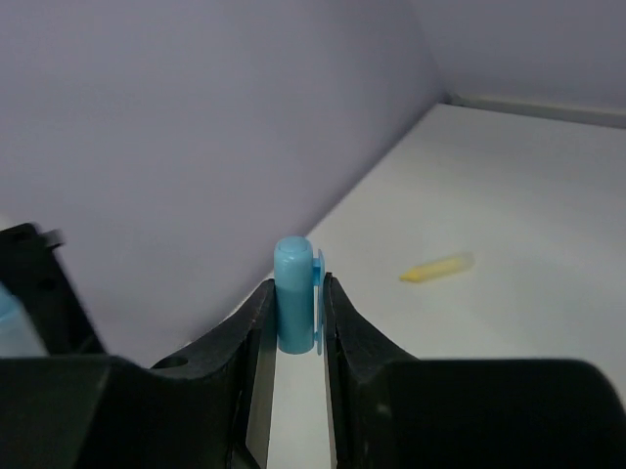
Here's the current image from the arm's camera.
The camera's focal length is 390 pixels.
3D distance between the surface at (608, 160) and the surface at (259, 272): 588mm
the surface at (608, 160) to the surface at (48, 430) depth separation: 461mm
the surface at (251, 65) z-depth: 610mm
